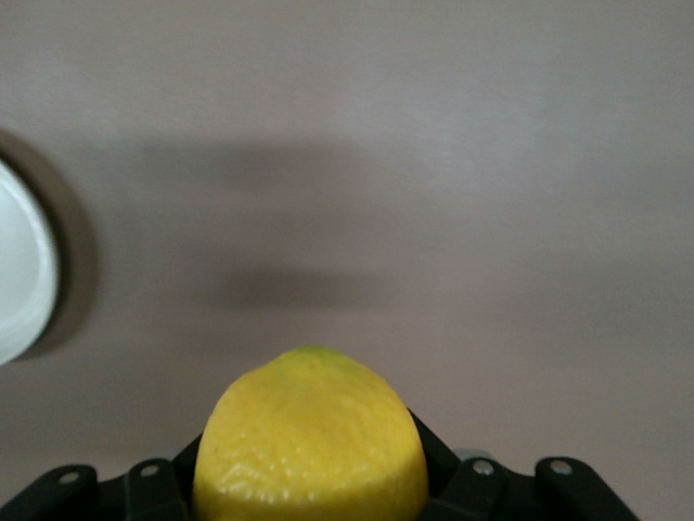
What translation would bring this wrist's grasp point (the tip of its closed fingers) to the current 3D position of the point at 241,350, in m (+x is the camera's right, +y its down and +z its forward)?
(-0.073, 0.008, 0.158)

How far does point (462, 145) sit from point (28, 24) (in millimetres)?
297

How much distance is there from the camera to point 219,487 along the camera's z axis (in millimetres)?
98

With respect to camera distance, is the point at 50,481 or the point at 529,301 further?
the point at 529,301

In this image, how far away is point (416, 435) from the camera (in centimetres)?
12.2

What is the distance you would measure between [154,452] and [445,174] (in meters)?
0.321

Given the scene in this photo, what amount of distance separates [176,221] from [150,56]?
0.362 feet

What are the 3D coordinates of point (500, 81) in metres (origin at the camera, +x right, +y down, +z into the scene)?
(0.097, -0.116, 0.269)

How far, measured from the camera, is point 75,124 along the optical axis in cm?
28.9

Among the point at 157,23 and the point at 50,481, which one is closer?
the point at 50,481

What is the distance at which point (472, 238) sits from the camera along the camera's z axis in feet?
0.962

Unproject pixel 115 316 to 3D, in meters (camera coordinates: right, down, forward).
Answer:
(-0.181, 0.042, 0.322)

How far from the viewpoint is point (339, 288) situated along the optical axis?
1.006ft

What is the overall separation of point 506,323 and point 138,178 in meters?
0.285

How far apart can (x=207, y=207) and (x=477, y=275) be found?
198mm

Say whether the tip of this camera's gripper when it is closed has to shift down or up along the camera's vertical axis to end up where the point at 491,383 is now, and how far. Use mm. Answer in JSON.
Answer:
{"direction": "down", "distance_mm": 32}

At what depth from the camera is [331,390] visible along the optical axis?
115mm

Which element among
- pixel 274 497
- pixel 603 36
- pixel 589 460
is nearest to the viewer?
pixel 274 497

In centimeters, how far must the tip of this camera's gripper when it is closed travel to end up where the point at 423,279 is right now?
15.9

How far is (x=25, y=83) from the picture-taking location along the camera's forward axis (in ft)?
0.930

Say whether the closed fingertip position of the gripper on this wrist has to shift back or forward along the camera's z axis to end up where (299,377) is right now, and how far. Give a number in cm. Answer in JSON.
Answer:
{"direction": "back", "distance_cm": 4.5}

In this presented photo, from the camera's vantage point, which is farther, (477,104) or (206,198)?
(206,198)

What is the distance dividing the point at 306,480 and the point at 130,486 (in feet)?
0.136

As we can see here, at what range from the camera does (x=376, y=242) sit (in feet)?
0.976

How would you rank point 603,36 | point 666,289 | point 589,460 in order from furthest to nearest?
point 589,460, point 666,289, point 603,36

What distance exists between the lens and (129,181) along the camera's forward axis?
0.297 m

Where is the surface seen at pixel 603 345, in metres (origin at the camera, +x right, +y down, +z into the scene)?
(0.187, 0.061, 0.306)
